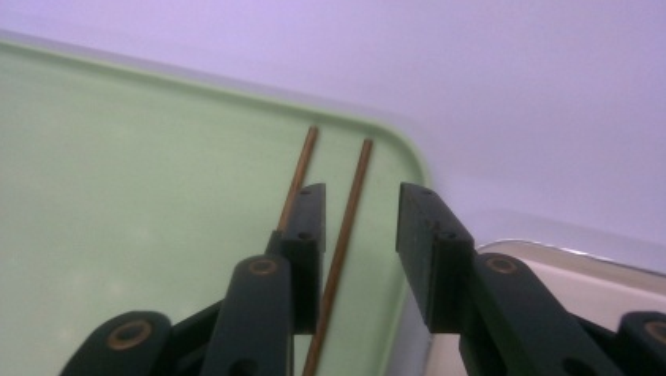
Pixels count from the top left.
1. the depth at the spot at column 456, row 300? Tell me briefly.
72 mm from the camera.
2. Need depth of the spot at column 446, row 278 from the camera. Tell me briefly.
Maybe 72 mm.
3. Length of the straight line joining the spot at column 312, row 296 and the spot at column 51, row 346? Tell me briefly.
Straight line: 205 mm.
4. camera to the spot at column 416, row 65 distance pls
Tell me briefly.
Roughly 163 mm.
